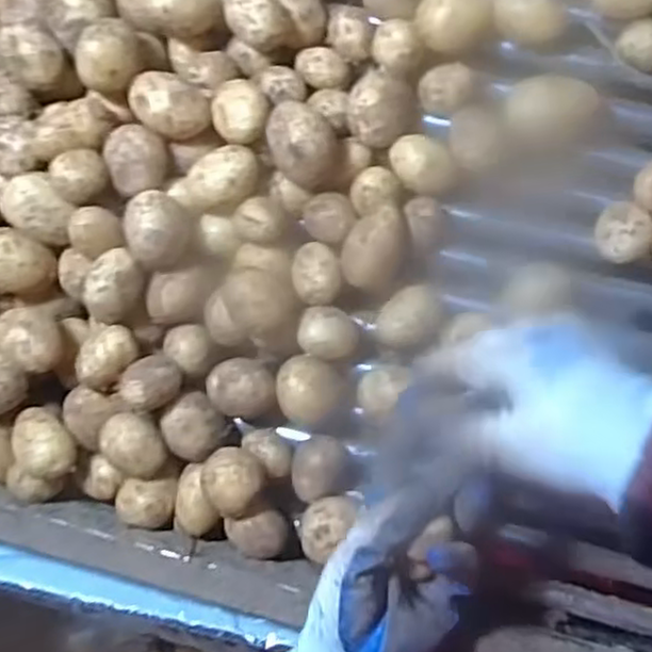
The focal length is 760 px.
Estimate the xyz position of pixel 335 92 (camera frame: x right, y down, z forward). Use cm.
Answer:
(0.8, -16.2, 53.3)

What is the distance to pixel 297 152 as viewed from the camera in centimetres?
50.3

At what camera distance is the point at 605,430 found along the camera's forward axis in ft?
1.188

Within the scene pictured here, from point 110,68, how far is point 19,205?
108 mm

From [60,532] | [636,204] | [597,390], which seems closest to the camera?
[597,390]

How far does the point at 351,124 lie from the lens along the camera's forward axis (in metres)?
0.525

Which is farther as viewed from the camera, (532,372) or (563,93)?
(563,93)

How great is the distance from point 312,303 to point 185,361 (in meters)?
0.097

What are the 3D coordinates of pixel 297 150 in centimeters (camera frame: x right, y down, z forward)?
(-1.7, -11.4, 50.3)

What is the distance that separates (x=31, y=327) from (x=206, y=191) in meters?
0.150

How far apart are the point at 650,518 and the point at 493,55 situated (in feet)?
1.102

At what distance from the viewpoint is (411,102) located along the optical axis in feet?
1.764

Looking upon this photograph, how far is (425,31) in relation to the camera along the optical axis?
521 mm

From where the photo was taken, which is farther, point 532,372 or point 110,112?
point 110,112

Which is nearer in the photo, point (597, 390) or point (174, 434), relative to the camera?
point (597, 390)

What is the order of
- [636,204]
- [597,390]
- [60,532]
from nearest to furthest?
[597,390] < [636,204] < [60,532]

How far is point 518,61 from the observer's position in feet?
1.738

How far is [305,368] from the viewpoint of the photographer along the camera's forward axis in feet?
1.738

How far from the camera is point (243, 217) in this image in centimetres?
52.2

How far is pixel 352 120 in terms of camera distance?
52.2 centimetres

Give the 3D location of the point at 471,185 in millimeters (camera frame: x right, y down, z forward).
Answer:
(101, -97, 522)

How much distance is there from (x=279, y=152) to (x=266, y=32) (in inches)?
3.19

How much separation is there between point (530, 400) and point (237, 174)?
0.822 feet
